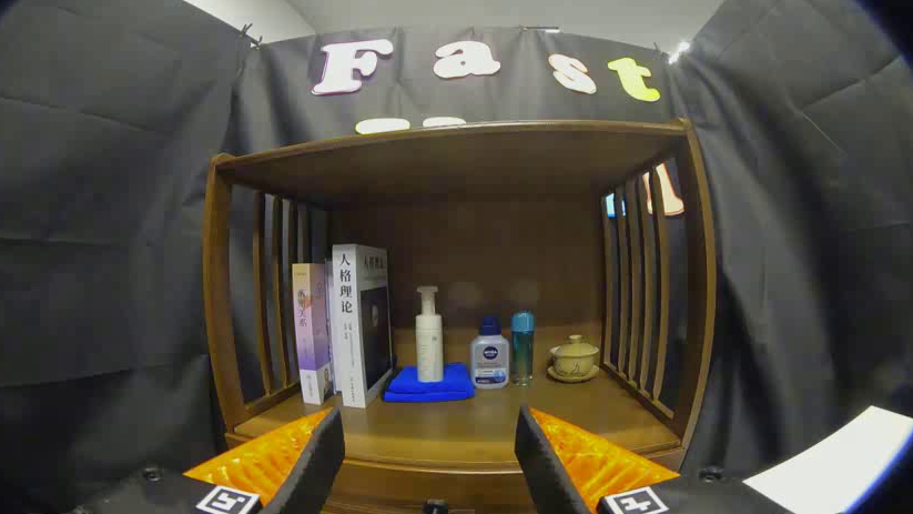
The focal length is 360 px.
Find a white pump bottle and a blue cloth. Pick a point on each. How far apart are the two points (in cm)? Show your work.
White pump bottle: pixel (427, 323), depth ≈ 56.4 cm
Blue cloth: pixel (408, 390), depth ≈ 50.3 cm
Difference in the image plane ≈ 10.8 cm
Depth difference = 56.4 - 50.3 = 6.1 cm
Distance = sqrt(difference in the image plane^2 + depth difference^2) = sqrt(10.8^2 + 6.1^2) = 12.4 cm
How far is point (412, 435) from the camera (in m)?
0.39
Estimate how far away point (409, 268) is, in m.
0.67
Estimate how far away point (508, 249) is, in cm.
64.9
